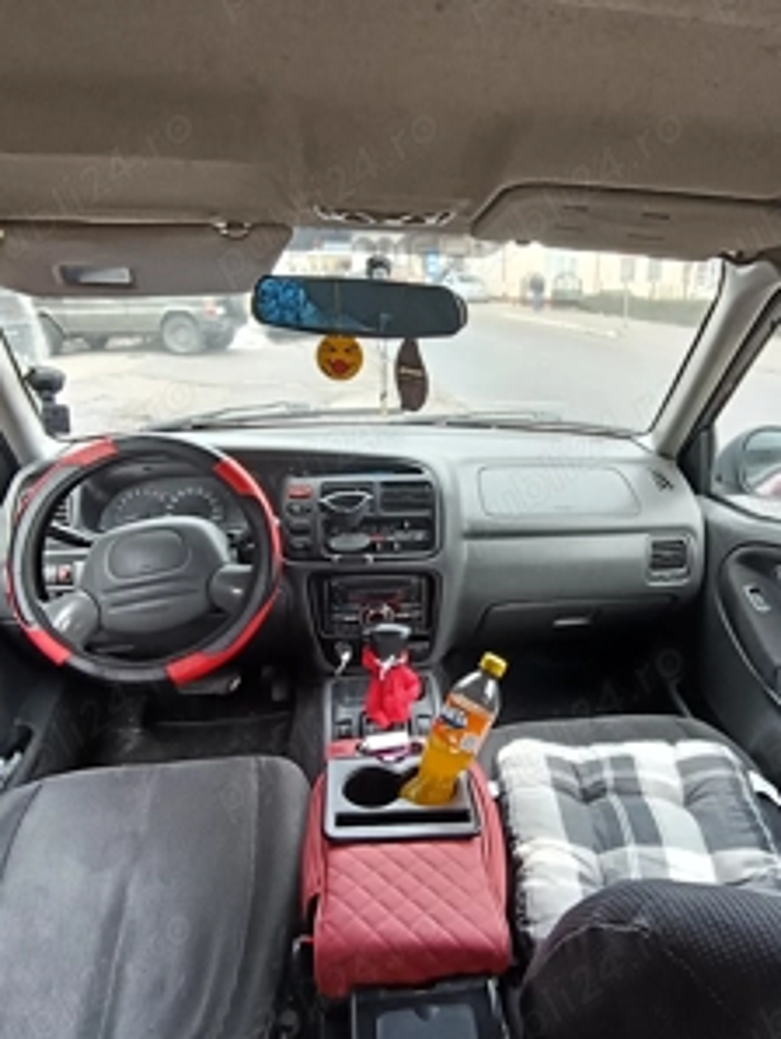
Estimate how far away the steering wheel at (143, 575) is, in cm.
101.8
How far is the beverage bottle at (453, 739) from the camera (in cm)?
88.0
